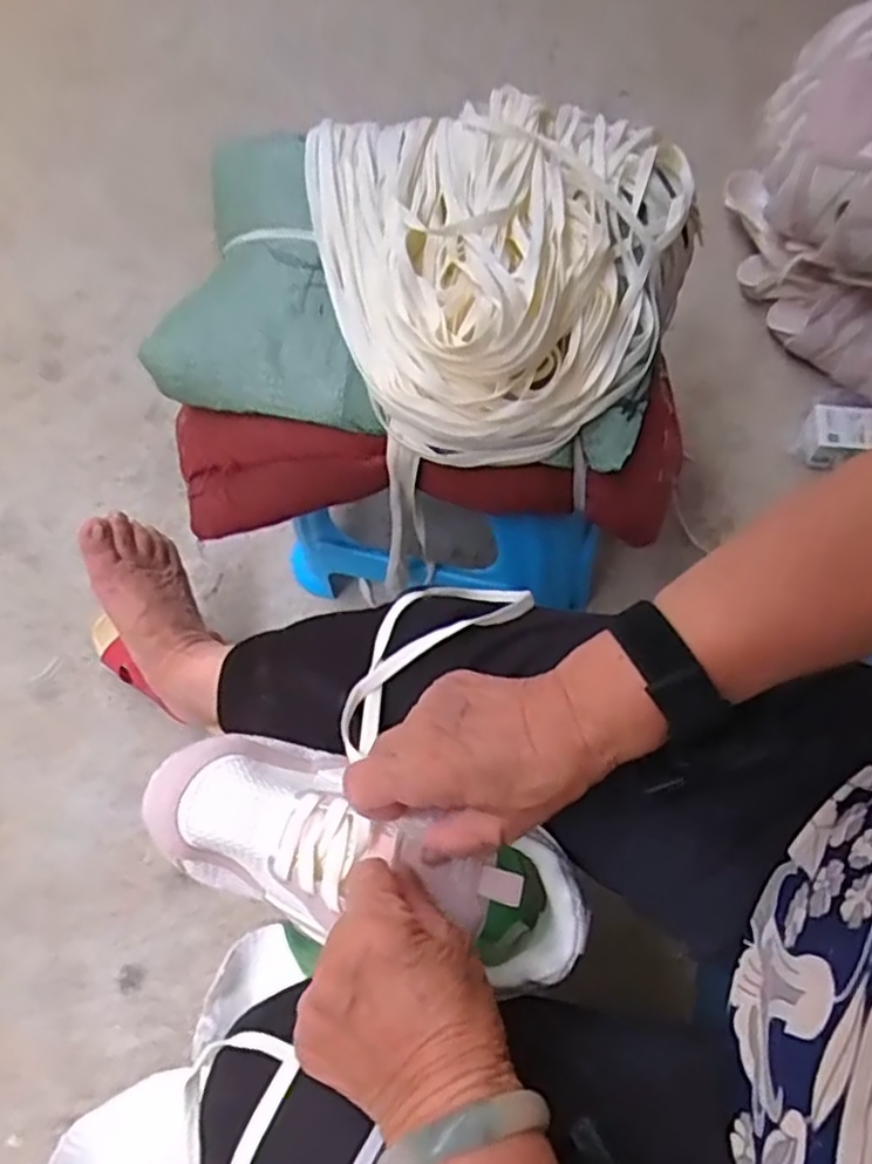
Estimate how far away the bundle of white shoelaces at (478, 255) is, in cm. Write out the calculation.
Opposite edges: (313, 227), (700, 227)
Real span ≈ 26.4 cm
Span in the image = 700 - 313 = 387 px
Focal length ≈ 780 px
Distance = focal length · real span / span in the image = 780 · 26.4 / 387 = 53.2 cm
